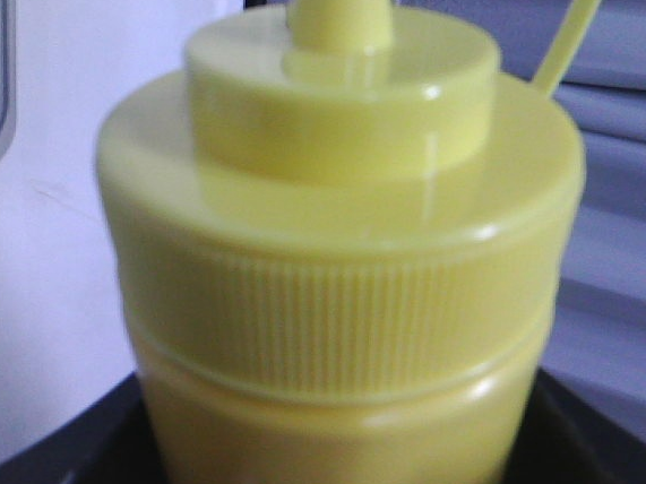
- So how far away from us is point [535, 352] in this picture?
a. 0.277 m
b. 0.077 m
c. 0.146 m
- b.
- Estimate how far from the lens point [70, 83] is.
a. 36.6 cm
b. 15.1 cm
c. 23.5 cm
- c.
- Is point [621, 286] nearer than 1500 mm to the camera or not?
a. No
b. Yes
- b.
